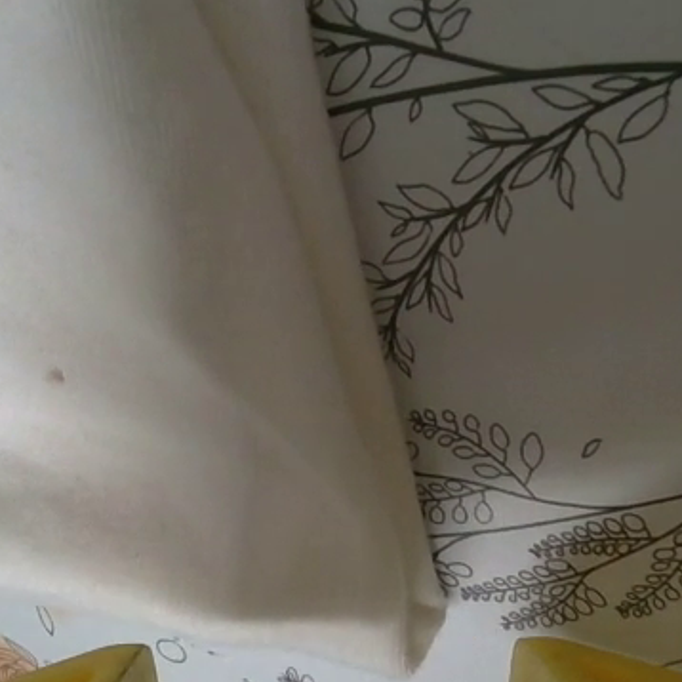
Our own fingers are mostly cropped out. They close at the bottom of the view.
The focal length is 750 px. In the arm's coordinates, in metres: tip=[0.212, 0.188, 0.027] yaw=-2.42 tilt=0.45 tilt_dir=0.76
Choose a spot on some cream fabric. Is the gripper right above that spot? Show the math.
Cream fabric: pixel (42, 334)
Going straight down, the gripper lands at: (367, 621)
Gap right in the image: about -0.047 m
Gap up in the image: about 0.036 m
Image right, in the arm's axes = (cos(yaw), sin(yaw)) = (cos(-2.42), sin(-2.42)) = (-0.751, -0.661)
Image up, in the arm's axes = (-sin(yaw), cos(yaw)) = (0.661, -0.751)
Move = gap right * image right + gap up * image up = -0.047 * (-0.751, -0.661) + 0.036 * (0.661, -0.751) = (0.059, 0.004) m
Goal = tip + move = (0.212, 0.188) + (0.059, 0.004) = (0.271, 0.192) m
Distance to move = sqrt(0.059^2 + 0.004^2) = 0.059 m
Lined up (within 0.02 m)? 0.059 >= 0.02, so no
